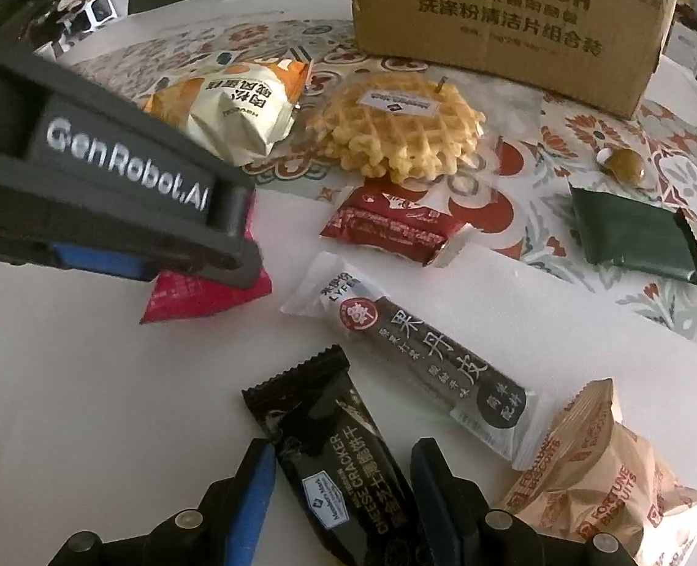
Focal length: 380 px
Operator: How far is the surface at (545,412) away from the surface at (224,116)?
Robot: 19.5 centimeters.
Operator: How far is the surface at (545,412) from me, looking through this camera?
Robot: 12.0 centimeters.
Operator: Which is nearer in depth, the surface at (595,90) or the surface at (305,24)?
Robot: The surface at (595,90).
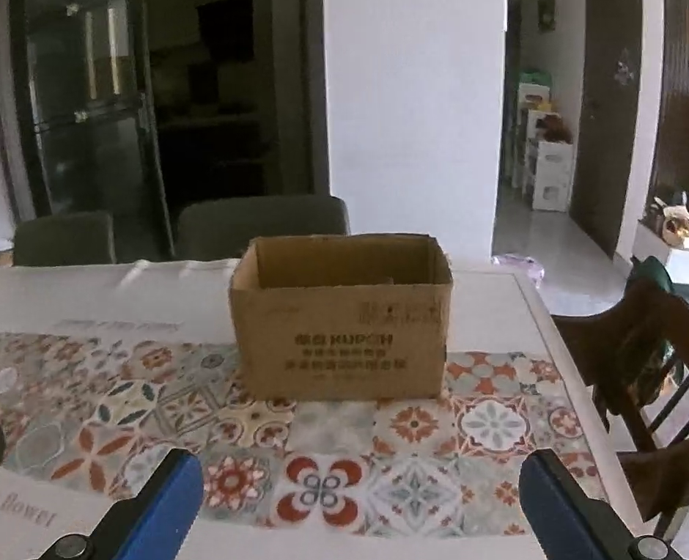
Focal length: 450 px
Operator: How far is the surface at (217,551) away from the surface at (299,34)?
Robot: 159.3 centimeters.
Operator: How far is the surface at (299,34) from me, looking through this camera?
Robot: 145.9 centimeters.
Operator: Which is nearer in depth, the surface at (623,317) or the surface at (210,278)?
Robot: The surface at (623,317).
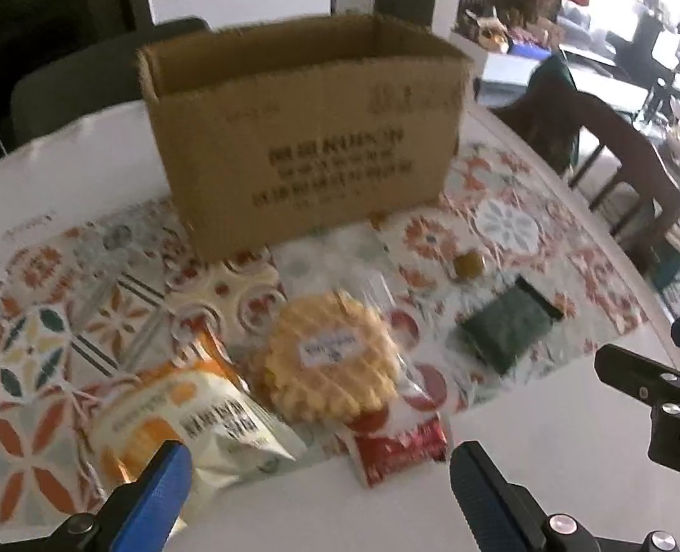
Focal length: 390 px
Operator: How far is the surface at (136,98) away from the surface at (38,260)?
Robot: 35.6 centimeters.
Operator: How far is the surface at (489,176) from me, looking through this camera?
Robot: 41.1 centimeters.
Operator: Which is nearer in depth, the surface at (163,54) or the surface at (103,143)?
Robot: The surface at (163,54).
